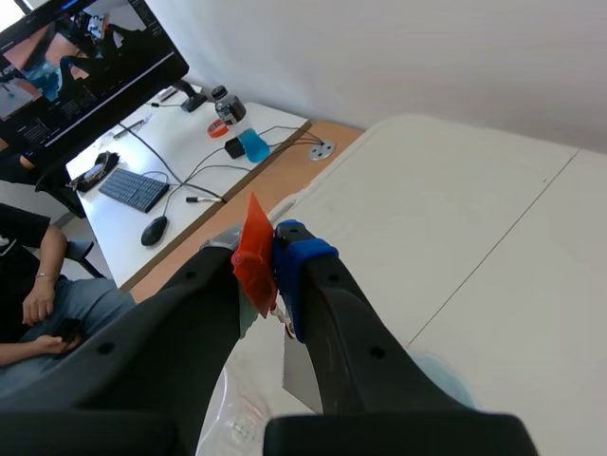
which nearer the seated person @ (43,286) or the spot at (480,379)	the spot at (480,379)
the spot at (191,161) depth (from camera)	121.4 centimetres
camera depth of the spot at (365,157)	53.6 centimetres
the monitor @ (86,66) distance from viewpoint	114.0 centimetres
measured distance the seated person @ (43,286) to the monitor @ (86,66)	72.2 centimetres
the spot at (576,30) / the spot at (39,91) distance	132.9 centimetres
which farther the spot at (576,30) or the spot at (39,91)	the spot at (39,91)
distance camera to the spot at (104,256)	105.8 centimetres
